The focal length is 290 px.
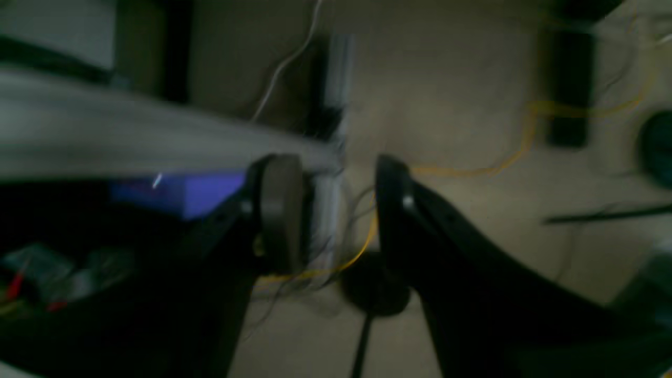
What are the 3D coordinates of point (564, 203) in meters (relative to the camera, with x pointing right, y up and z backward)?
(0.331, -0.020, -0.417)

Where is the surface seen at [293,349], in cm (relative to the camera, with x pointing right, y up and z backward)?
(-6.9, -25.4, -45.5)

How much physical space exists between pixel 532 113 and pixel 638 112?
13.8 centimetres

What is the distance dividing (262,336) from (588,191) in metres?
0.538

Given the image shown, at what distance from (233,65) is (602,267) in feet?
1.976

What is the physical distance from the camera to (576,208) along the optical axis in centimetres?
41.5

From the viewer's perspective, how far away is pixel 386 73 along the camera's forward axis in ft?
1.416

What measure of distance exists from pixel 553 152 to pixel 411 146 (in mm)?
200

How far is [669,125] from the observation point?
15.06 inches

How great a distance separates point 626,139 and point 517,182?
15.0cm

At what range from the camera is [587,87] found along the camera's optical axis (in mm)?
387

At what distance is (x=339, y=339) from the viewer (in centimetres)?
43.7

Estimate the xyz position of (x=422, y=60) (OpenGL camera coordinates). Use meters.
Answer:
(0.126, 0.189, -0.421)

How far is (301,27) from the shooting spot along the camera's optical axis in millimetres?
370

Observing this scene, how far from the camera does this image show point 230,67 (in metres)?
0.392

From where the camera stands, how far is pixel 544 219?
0.424 metres

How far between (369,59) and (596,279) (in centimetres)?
46.9

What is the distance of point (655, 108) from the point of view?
0.384 metres
